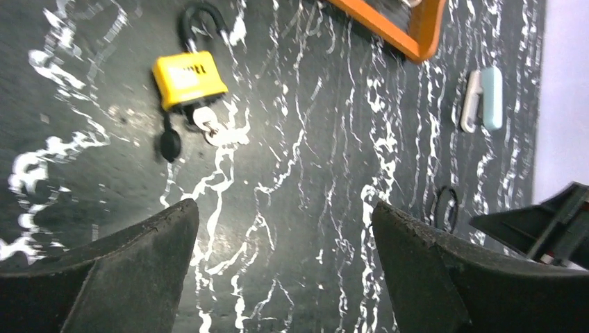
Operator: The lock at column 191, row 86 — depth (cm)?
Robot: 22.4
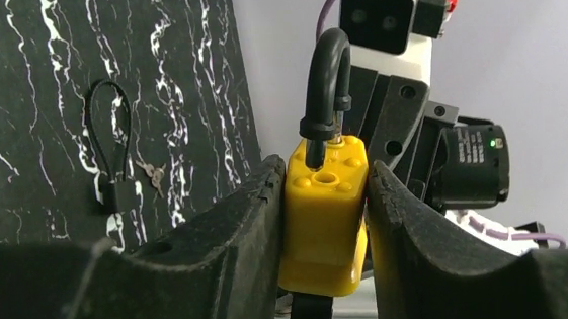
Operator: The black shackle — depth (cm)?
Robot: 12.2
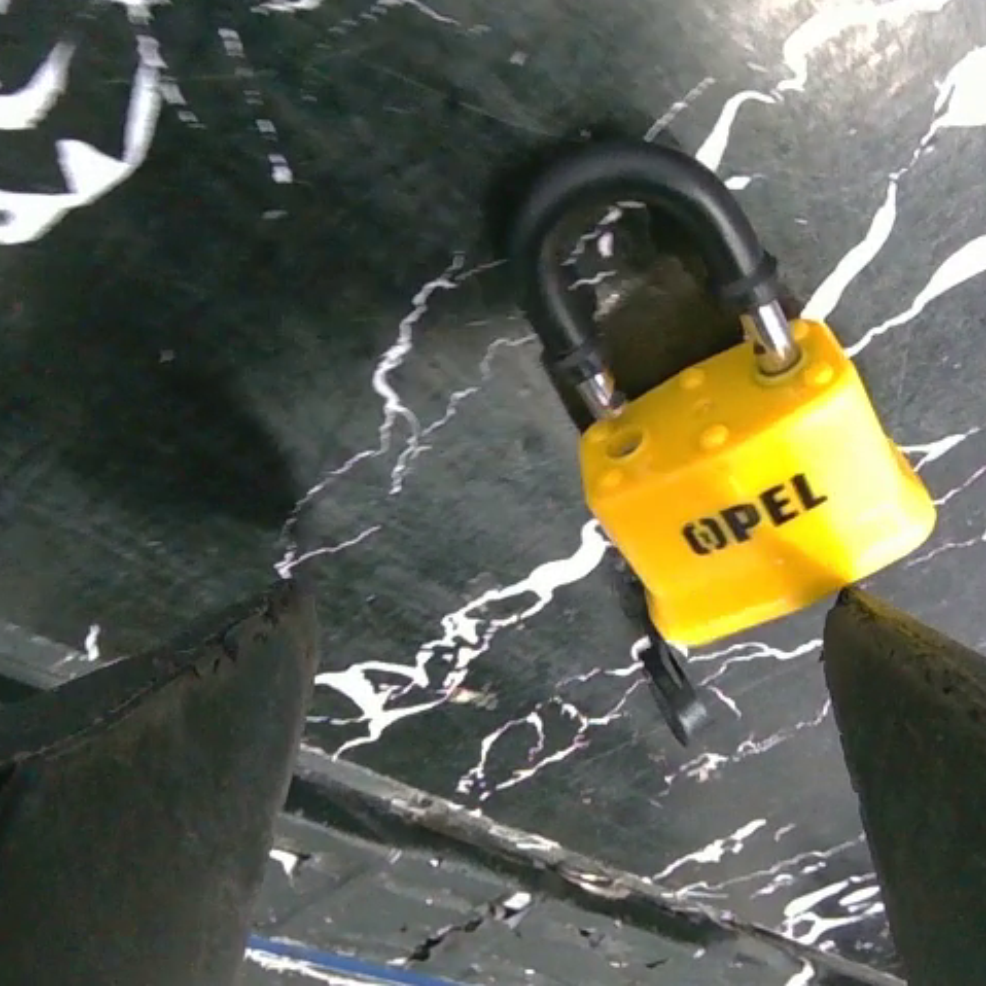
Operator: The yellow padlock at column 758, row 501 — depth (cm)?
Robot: 13.1
